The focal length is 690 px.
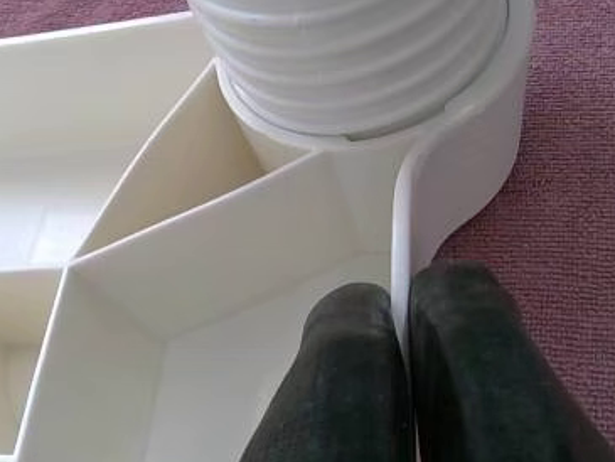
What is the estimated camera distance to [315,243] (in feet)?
0.449

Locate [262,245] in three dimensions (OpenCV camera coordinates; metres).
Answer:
(-0.009, 0.003, 0.136)

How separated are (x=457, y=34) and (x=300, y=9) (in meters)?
0.027

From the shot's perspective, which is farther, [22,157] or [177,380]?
[22,157]

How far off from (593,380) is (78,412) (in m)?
0.094

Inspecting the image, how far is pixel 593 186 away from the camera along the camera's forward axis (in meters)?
0.138

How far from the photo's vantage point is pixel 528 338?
0.237 ft

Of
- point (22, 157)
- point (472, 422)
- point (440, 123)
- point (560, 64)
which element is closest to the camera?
point (472, 422)

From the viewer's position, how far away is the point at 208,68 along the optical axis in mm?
146

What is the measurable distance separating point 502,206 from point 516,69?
3.5 cm

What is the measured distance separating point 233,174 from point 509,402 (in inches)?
4.18

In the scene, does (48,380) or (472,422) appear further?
(48,380)

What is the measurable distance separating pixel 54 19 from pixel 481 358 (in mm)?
225

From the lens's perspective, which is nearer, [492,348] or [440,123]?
[492,348]

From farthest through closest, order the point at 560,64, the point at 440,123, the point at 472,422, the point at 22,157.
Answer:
the point at 22,157 → the point at 560,64 → the point at 440,123 → the point at 472,422

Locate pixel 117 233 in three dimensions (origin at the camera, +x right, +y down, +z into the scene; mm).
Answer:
(-38, 1, 141)

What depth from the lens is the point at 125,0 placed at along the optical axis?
0.780 ft

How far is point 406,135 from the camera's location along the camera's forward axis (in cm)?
11.4

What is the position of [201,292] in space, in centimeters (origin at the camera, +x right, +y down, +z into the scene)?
(-2.2, 1.3, 14.3)

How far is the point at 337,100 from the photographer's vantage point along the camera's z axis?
109 mm

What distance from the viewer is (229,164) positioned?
15.5 cm

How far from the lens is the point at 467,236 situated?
140 mm

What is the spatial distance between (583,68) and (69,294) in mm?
121
